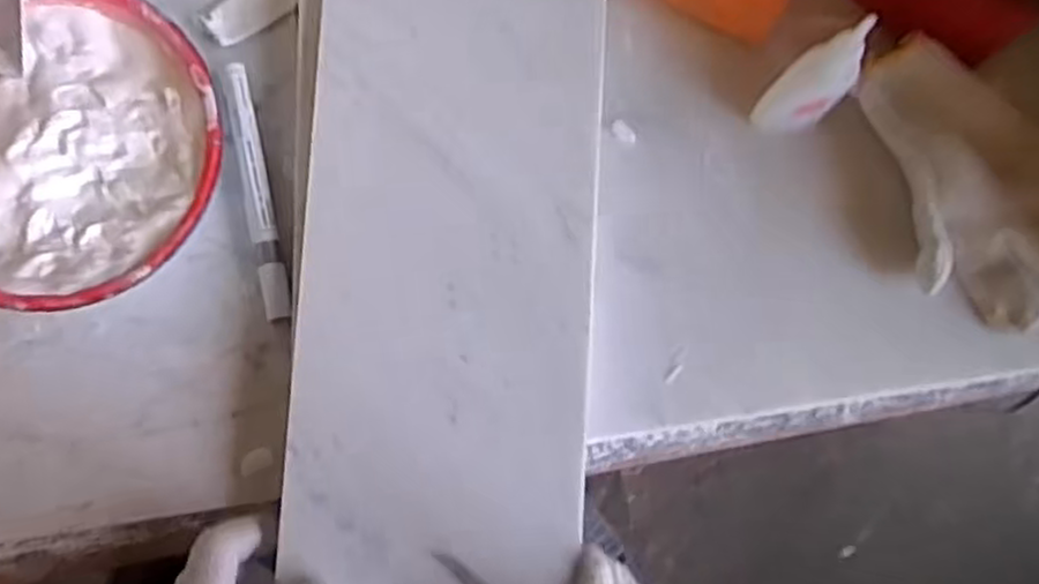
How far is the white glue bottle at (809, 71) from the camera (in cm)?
43.0
